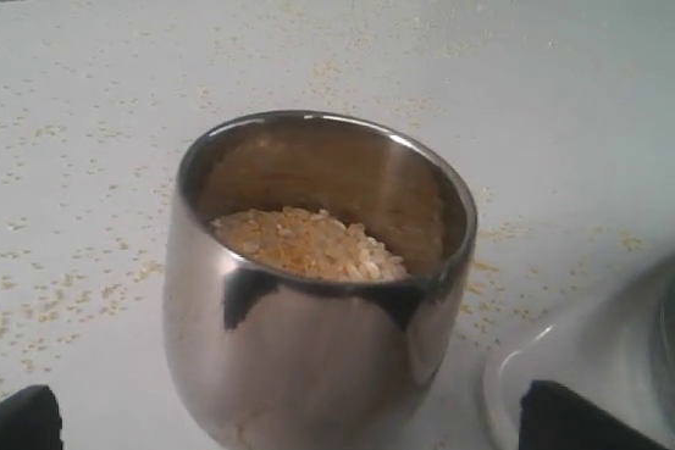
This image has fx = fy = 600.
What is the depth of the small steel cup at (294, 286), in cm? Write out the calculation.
Actual size: about 6.8 cm
Endpoints: (166, 264), (456, 315)
Size in the image = sqrt((456 - 166)^2 + (315 - 264)^2) = 294 px
Distance from the camera = focal length * actual size / size in the image = 600 * 6.8 / 294 = 13.9 cm
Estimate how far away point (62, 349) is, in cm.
18.6
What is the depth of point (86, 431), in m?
0.166
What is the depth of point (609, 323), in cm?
21.3
